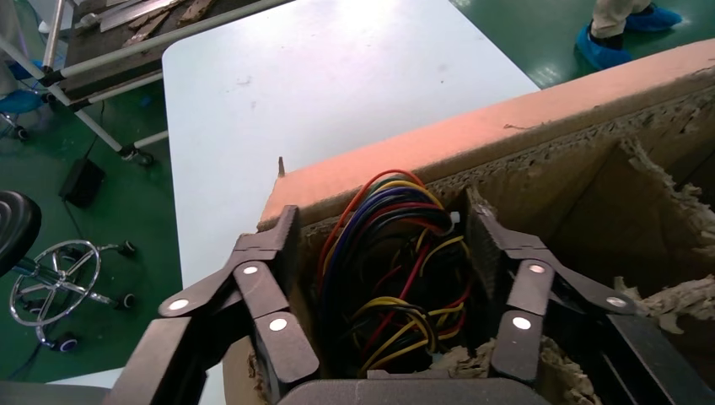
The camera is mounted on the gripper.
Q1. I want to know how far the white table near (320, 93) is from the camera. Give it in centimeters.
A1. 64.1

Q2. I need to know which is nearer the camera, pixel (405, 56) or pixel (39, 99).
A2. pixel (405, 56)

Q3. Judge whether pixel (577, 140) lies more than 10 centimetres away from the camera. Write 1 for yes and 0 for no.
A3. 1

